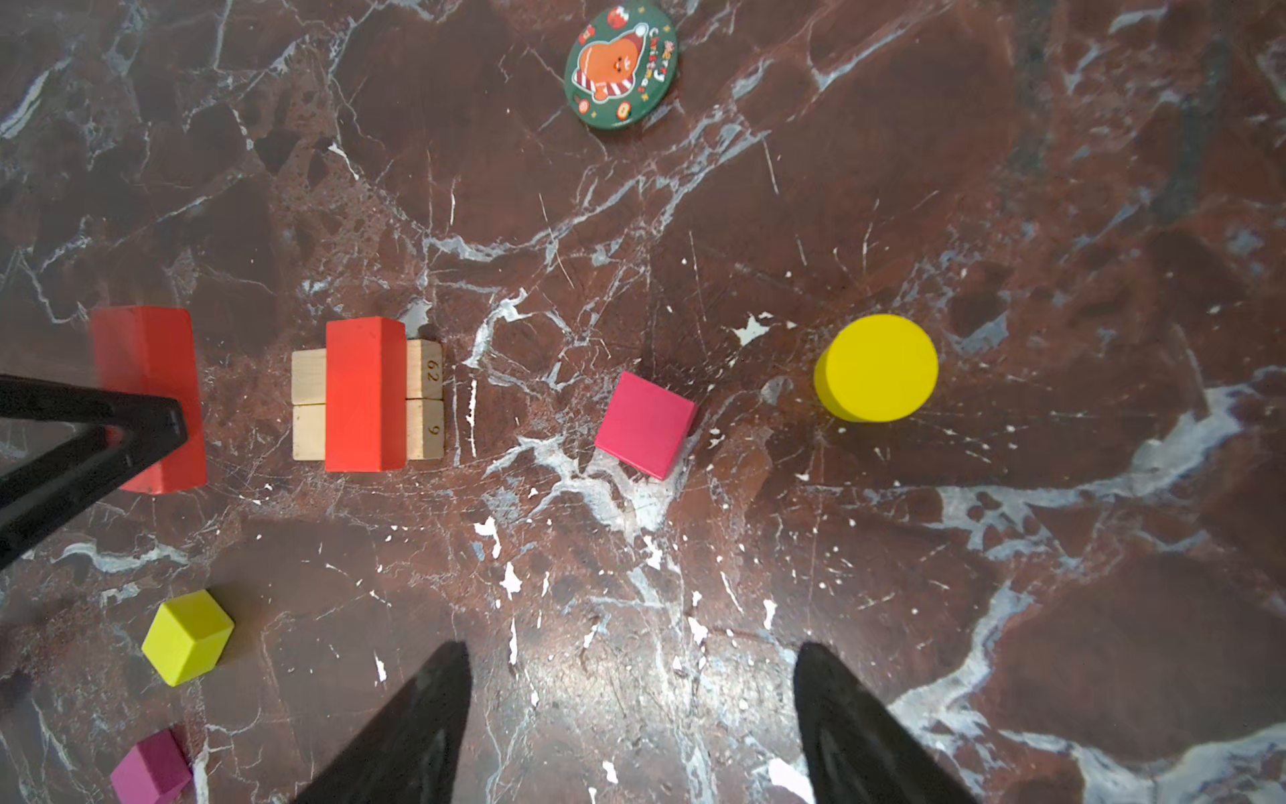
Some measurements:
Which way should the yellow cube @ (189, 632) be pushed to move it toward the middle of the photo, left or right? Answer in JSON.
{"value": "right"}
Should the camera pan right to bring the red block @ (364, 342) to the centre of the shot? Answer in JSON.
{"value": "no"}
